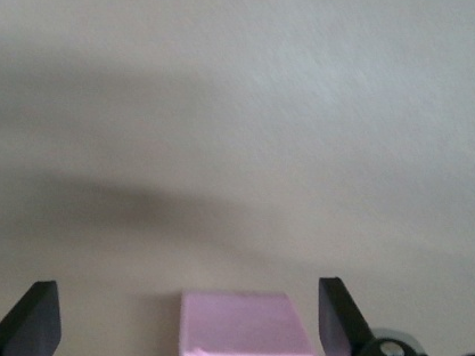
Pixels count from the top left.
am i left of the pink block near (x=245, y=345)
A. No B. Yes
B

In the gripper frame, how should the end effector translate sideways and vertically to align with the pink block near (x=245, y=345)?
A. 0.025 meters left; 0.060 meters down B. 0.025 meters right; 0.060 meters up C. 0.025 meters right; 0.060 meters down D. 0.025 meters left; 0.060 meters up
C

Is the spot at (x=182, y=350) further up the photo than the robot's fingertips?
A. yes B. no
B

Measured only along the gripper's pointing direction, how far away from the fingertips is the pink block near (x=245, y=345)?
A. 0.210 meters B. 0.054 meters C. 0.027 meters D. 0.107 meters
B

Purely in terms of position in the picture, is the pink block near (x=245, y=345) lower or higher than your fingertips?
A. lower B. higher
A

